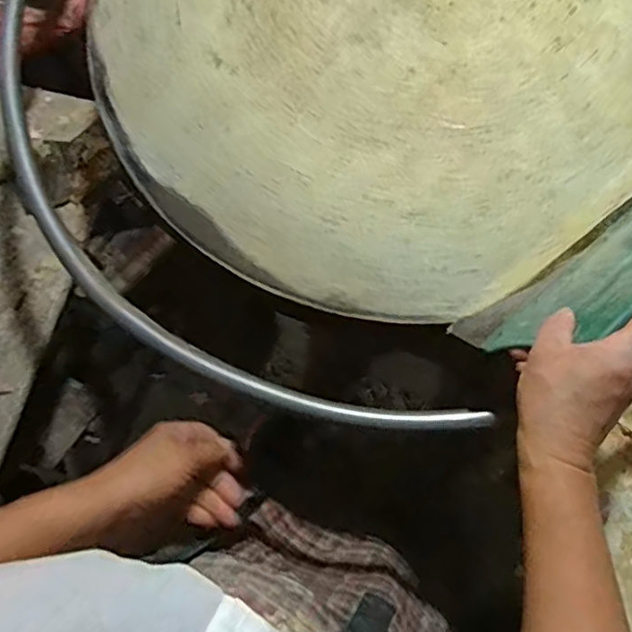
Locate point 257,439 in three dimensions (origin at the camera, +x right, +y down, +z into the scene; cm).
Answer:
(-11.9, 26.0, 138.5)

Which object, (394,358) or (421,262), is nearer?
(421,262)

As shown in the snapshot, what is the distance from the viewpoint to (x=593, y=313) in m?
0.408

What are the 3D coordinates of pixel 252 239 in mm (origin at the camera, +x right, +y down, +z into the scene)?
(-53, -69, 521)

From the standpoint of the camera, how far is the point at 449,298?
1.630 feet

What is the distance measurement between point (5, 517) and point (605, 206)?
51.0 cm

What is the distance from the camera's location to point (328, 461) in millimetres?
1380

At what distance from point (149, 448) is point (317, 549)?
1.098ft

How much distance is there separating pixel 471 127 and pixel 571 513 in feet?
1.074

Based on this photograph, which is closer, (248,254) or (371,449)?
(248,254)

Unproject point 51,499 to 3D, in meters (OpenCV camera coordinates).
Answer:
(-0.178, 0.121, 0.463)

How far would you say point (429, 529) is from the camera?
127.4 centimetres

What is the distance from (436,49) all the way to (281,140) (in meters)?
0.171

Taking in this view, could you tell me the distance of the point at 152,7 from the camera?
22.18 inches

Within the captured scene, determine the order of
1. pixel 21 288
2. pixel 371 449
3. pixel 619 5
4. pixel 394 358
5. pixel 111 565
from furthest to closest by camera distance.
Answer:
pixel 371 449
pixel 394 358
pixel 21 288
pixel 619 5
pixel 111 565

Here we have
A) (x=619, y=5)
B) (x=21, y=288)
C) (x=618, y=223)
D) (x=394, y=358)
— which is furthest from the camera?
(x=394, y=358)

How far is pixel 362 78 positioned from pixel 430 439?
952 millimetres

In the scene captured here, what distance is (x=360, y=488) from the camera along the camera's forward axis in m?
1.357

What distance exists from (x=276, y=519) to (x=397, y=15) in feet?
1.931

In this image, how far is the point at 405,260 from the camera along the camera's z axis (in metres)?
0.506

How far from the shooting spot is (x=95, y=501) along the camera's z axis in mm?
470

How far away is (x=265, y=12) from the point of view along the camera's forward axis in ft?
1.801

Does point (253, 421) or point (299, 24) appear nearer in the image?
point (299, 24)
